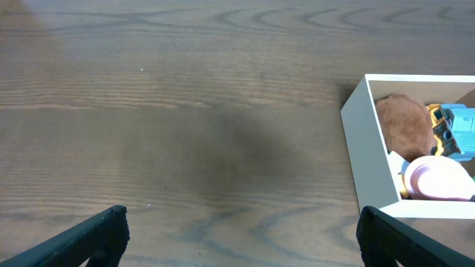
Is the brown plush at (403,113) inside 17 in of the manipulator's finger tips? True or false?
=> true
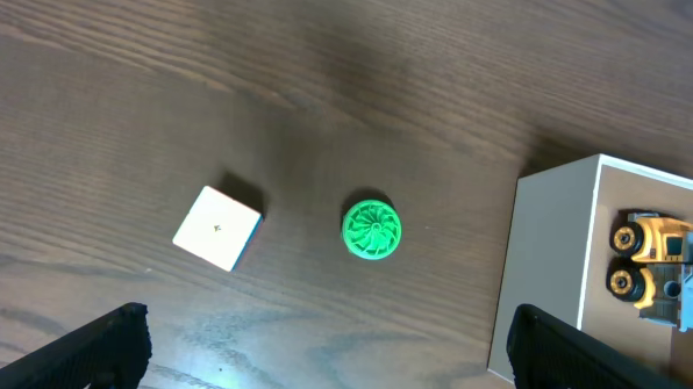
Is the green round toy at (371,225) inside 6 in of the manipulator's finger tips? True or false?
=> false
